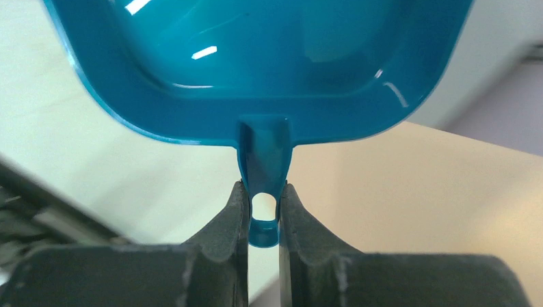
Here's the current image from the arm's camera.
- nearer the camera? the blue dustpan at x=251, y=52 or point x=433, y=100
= blue dustpan at x=251, y=52
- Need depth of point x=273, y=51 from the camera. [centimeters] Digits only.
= 11.1
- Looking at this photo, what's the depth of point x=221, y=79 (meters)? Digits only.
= 0.115
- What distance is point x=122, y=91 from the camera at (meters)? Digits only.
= 0.100
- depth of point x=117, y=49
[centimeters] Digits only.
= 10.0
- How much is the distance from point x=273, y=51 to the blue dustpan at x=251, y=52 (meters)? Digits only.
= 0.008
